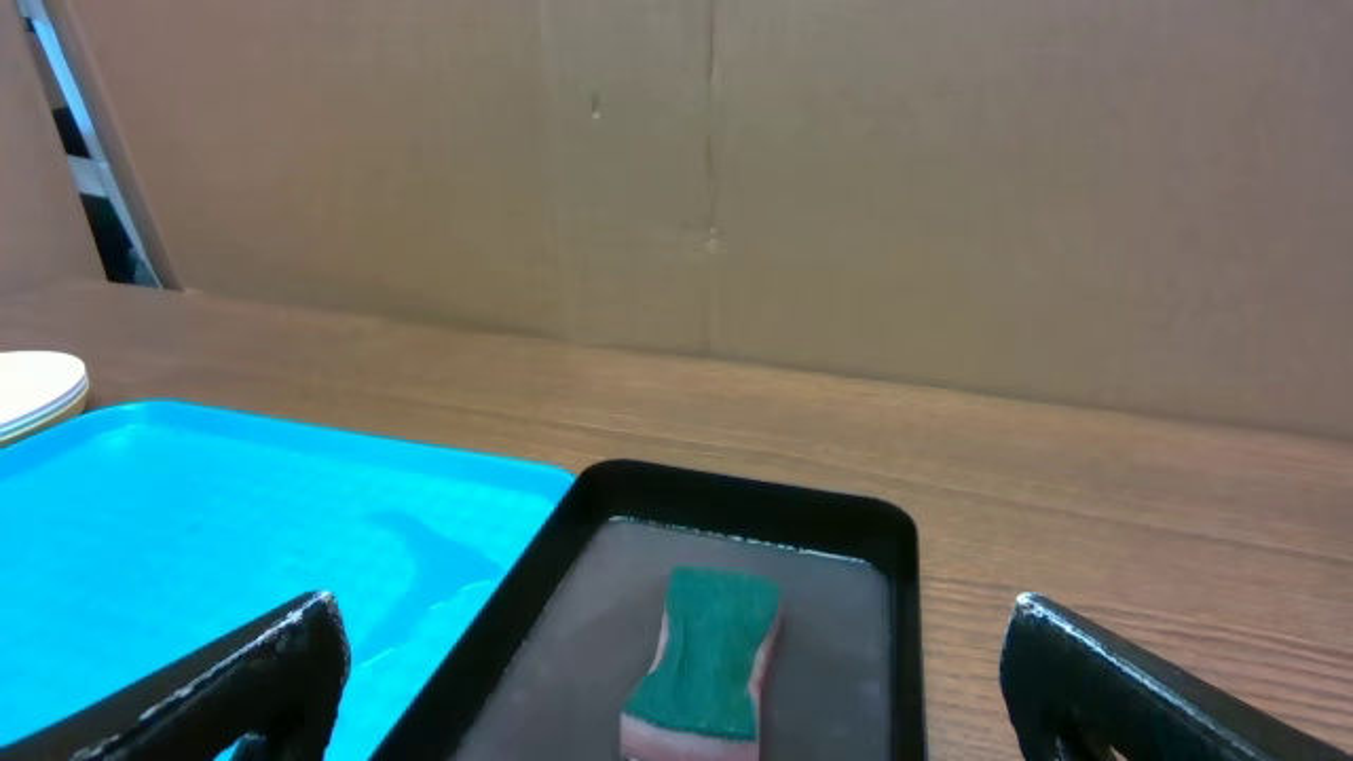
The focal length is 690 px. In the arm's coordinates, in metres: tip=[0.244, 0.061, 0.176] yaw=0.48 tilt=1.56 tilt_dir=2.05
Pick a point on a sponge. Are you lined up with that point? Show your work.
Sponge: pixel (692, 707)
Going straight down, the gripper lands: below the picture
Error right in the picture ≈ 0.010 m
Error up in the picture ≈ 0.113 m
Picture right, in the arm's axes = (cos(yaw), sin(yaw)) = (cos(0.48), sin(0.48)) = (0.887, 0.462)
Picture up, in the arm's axes = (-sin(yaw), cos(yaw)) = (-0.462, 0.887)
Move = error right × picture right + error up × picture up = 0.010 × (0.887, 0.462) + 0.113 × (-0.462, 0.887) = (-0.043, 0.105) m
Goal = tip + move = (0.244, 0.061) + (-0.043, 0.105) = (0.201, 0.166) m
Distance to move = √((-0.043)² + 0.105²) = 0.113 m
Lined up (within 0.02 m)? 0.113 ≥ 0.02, so no
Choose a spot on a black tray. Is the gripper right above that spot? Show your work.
Black tray: pixel (819, 521)
Going straight down, the gripper lands: below the picture
Error right in the picture ≈ 0.084 m
Error up in the picture ≈ 0.241 m
Picture right, in the arm's axes = (cos(yaw), sin(yaw)) = (cos(0.48), sin(0.48)) = (0.887, 0.462)
Picture up, in the arm's axes = (-sin(yaw), cos(yaw)) = (-0.462, 0.887)
Move = error right × picture right + error up × picture up = 0.084 × (0.887, 0.462) + 0.241 × (-0.462, 0.887) = (-0.037, 0.253) m
Goal = tip + move = (0.244, 0.061) + (-0.037, 0.253) = (0.207, 0.314) m
Distance to move = √((-0.037)² + 0.253²) = 0.256 m
Lined up (within 0.02 m)? 0.256 ≥ 0.02, so no
